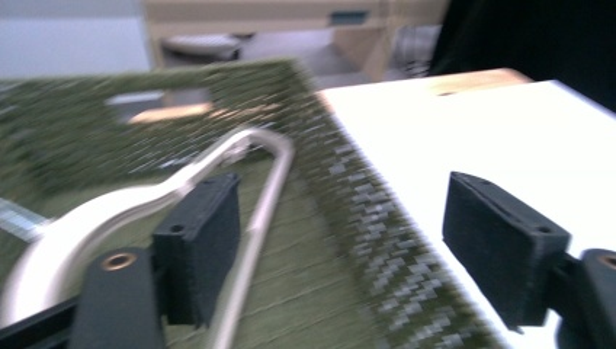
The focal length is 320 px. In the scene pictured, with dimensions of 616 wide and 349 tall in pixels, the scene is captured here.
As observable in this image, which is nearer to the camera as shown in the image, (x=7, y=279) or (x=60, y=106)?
(x=7, y=279)

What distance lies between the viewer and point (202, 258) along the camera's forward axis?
0.234 feet

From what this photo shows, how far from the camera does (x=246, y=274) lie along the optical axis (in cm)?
26.3

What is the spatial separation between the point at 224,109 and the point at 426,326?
0.26 metres

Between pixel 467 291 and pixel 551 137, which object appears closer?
pixel 467 291

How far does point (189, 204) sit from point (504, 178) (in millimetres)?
440

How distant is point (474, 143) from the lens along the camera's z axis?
0.46 meters

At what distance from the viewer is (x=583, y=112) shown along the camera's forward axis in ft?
1.87

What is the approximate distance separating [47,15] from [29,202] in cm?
113.1

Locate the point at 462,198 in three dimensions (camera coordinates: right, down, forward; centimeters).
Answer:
(4.4, 0.7, 9.0)

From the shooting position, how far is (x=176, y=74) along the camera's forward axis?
28.2 centimetres

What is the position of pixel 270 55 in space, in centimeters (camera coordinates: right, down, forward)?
(-23.3, -73.1, 194.6)

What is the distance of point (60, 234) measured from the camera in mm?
182

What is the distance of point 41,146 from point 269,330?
256 mm

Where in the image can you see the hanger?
[281,157]

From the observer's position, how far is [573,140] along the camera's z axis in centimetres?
50.0

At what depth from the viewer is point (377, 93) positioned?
57.2 cm
